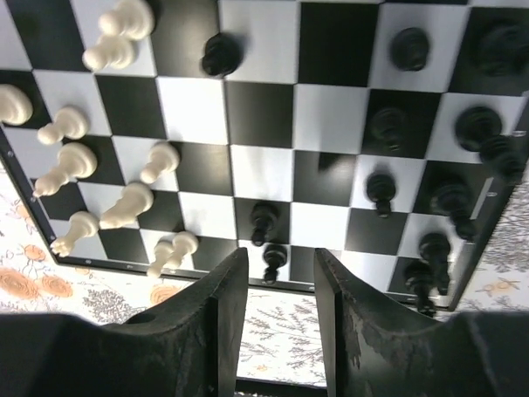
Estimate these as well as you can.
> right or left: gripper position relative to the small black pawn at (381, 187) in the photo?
left
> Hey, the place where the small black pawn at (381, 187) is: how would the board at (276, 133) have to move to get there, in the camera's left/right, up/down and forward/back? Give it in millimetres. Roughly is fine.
51 right, 26 down, 2 forward
